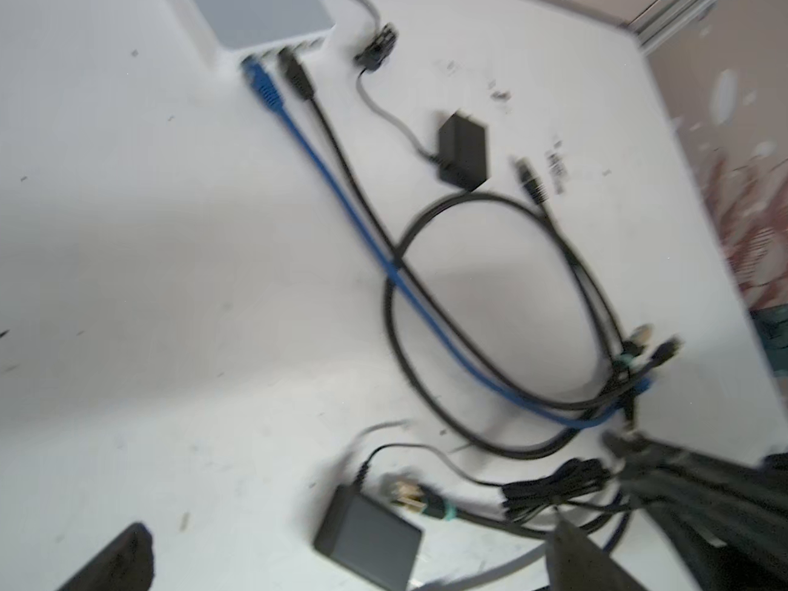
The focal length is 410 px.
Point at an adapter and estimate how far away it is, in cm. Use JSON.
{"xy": [368, 538], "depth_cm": 21.2}
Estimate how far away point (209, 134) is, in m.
0.263
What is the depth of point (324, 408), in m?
0.248
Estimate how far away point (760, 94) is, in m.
0.536
